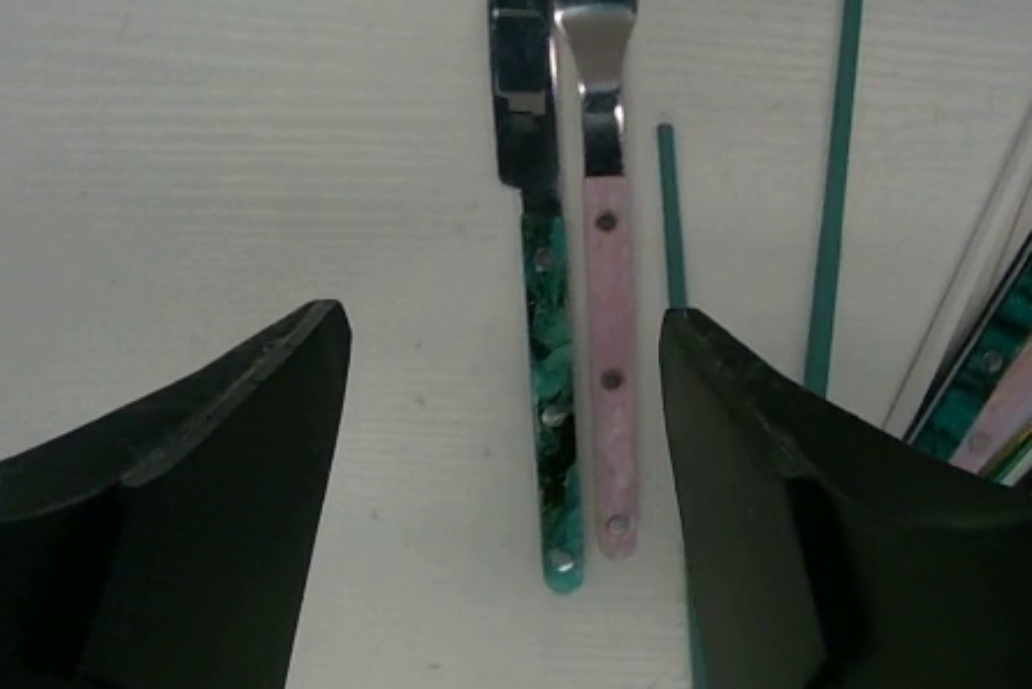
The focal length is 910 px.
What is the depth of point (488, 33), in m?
0.25
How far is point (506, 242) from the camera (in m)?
0.26
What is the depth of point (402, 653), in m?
0.28
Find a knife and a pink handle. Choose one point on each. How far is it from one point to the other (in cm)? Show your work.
Knife: pixel (522, 56), depth ≈ 24.8 cm
Pink handle: pixel (608, 200), depth ≈ 25.1 cm
Offset across the image ≈ 4.6 cm
Depth offset = 25.1 − 24.8 = 0.3 cm
Straight-line distance = √(offset across the image² + depth offset²) = √(4.6² + 0.3²) = 4.6 cm
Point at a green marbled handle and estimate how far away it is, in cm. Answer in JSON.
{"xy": [548, 265], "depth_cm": 25.6}
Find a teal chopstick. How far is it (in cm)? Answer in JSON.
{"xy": [836, 177], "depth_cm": 25.8}
